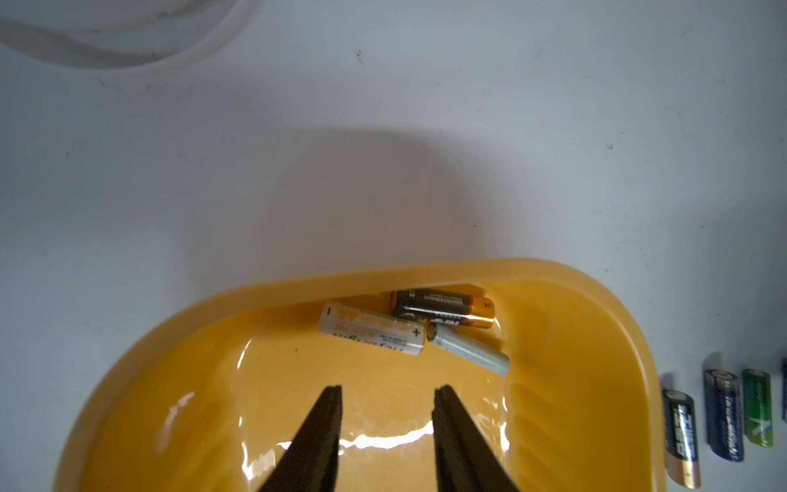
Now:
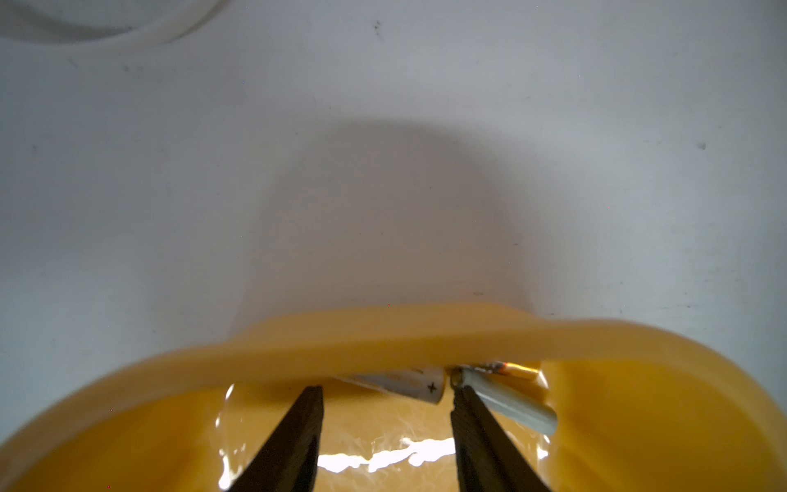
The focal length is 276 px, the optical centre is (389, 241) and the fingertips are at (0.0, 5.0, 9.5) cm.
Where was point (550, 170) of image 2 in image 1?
[498, 167]
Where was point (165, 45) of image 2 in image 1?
[186, 69]
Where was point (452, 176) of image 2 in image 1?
[423, 174]
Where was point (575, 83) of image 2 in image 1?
[514, 99]
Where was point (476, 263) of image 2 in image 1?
[444, 244]
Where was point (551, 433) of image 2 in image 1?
[505, 372]
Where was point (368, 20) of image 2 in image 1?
[351, 49]
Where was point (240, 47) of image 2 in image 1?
[247, 70]
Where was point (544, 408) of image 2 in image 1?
[500, 354]
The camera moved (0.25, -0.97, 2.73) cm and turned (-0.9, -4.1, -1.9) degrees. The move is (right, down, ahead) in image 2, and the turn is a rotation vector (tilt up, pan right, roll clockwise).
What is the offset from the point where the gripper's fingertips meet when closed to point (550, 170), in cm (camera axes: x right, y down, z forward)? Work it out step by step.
Match in image 1: (498, 167)
Lens distortion: small
Without the rotation = (498, 167) rotated by (0.9, 4.1, 1.9) degrees = (525, 164)
Disparity in x = 525 - 550 = -25 px
Pixels from centre = 525 - 389 = 136 px
Depth = (focal length × move right - pixels from centre × move ahead) / disparity = (276 × 0.25 - 136 × 2.73) / (-25) = (69 - 371.28) / (-25) = -302.28 / (-25) = 12.1 cm
Right of the camera ≈ 7.1 cm
Down from the camera ≈ -2.9 cm
Offset = (right, down, depth) - fingertips = (7.1, -2.9, 12.1) - (0.0, 5.0, 9.5) = (7.1, -7.9, 2.6) cm
Is that point where the fingertips would close? no
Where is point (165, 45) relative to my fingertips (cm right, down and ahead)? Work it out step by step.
Match in image 1: (186, 69)
Lens distortion: small
Without the rotation = (186, 69) rotated by (0.9, 4.1, 1.9) degrees = (219, 65)
Disparity in x = 219 - 165 = 54 px
Pixels from centre = 219 - 389 = -170 px
Depth = (focal length × move right - pixels from centre × move ahead) / disparity = (276 × 0.25 - (-170) × 2.73) / 54 = (69 - (-464.1)) / 54 = 533.1 / 54 = 9.9 cm
Right of the camera ≈ -8.0 cm
Down from the camera ≈ -6.6 cm
Offset = (right, down, depth) - fingertips = (-8.0, -6.6, 9.9) - (0.0, 5.0, 9.5) = (-8.0, -11.6, 0.4) cm
Is that point where the fingertips would close? no
